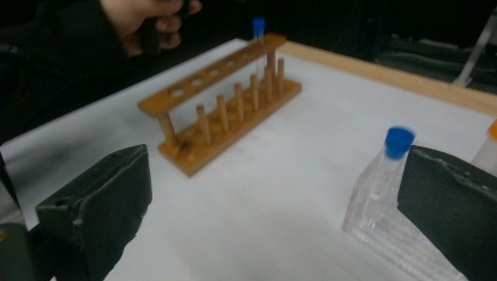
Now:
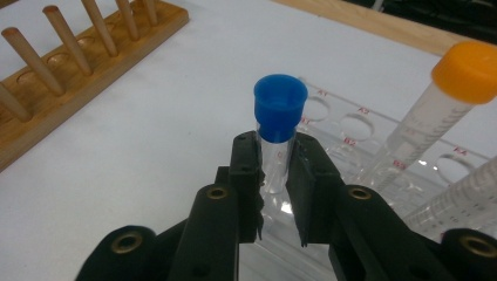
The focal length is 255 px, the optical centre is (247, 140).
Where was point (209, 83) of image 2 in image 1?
[319, 134]
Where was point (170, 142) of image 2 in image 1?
[295, 169]
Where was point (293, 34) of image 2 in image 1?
[384, 103]
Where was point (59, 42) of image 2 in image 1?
[217, 101]
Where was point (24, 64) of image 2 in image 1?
[197, 113]
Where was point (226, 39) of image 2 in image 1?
[330, 104]
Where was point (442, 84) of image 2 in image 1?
[494, 137]
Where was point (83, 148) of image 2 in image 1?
[238, 167]
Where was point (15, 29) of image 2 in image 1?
[223, 95]
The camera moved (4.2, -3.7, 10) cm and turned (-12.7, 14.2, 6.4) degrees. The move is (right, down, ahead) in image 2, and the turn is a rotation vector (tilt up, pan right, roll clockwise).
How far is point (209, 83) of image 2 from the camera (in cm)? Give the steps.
In image 1: (319, 134)
Lens distortion: small
Corrected for the turn = (319, 134) rotated by (12.7, -14.2, -6.4) degrees = (251, 73)
Shift in x = 251 - 209 = 42 px
Pixels from centre = 251 - 247 = 4 px
Depth = (focal length * move right - pixels from centre * move ahead) / shift = (255 * 4.2 - 4 * 10) / 42 = (1071 - 40) / 42 = 1031 / 42 = 24.5 cm
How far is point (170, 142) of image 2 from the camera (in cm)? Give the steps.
In image 1: (295, 169)
Lens distortion: small
Corrected for the turn = (295, 169) rotated by (12.7, -14.2, -6.4) degrees = (231, 110)
Shift in x = 231 - 170 = 61 px
Pixels from centre = 231 - 247 = -16 px
Depth = (focal length * move right - pixels from centre * move ahead) / shift = (255 * 4.2 - (-16) * 10) / 61 = (1071 - (-160)) / 61 = 1231 / 61 = 20.2 cm
